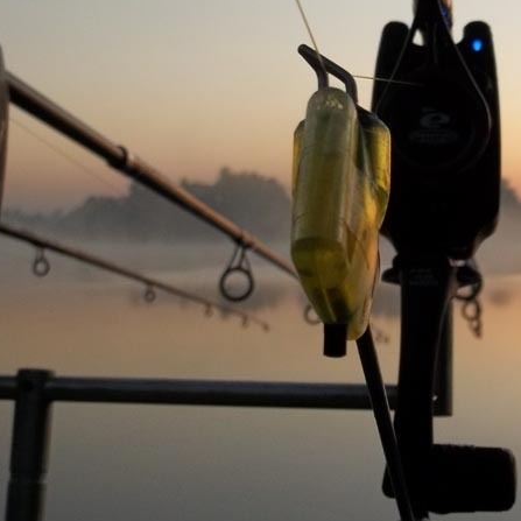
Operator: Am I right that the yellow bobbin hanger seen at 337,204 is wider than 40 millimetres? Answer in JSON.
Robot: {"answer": false}
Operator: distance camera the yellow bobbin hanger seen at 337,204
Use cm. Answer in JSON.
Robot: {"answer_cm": 31.8}
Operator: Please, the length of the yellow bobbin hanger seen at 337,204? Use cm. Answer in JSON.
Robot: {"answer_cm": 6.8}
